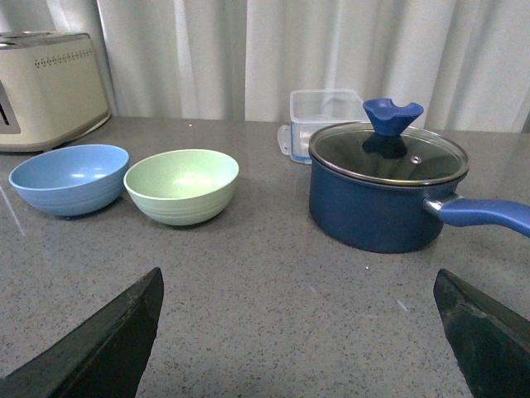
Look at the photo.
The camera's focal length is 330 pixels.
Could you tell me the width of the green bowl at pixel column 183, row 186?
121 mm.

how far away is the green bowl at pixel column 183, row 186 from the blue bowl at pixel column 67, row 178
162 mm.

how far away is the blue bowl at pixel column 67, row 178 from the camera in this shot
449 mm.

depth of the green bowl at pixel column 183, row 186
443 mm.

